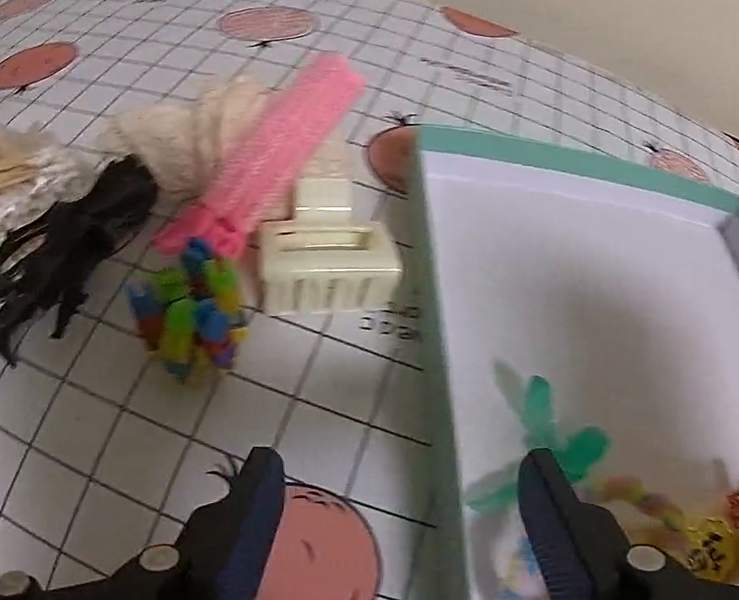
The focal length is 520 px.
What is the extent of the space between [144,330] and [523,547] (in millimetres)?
151

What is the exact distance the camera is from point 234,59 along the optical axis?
30.5 centimetres

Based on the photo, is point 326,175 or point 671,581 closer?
point 671,581

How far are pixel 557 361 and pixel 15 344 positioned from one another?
9.02 inches

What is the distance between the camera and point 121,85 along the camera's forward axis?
27.7 cm

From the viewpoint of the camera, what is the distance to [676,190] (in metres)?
0.272

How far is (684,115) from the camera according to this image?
1.237 feet

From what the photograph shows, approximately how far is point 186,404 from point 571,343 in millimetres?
162

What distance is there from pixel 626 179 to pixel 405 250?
14.3cm

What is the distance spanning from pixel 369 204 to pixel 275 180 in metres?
0.065

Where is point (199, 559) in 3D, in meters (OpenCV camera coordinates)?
(-0.028, 0.042, 0.074)

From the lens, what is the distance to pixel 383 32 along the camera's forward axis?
35.2cm

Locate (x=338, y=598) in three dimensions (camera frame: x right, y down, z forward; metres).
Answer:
(-0.011, 0.097, 0.148)

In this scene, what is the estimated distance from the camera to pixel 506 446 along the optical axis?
18.5 cm

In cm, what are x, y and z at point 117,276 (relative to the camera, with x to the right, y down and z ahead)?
(-10.7, -1.1, 20.3)

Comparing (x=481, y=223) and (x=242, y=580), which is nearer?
(x=242, y=580)

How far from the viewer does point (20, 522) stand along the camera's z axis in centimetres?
14.1

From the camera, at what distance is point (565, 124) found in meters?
0.322

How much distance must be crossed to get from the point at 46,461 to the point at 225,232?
11.0 centimetres

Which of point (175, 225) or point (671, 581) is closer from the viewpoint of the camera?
point (671, 581)

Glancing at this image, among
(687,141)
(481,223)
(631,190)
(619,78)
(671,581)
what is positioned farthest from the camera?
(619,78)

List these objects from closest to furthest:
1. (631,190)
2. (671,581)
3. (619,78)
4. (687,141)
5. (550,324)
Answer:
(671,581) < (550,324) < (631,190) < (687,141) < (619,78)

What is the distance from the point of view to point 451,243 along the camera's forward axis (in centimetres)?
23.7
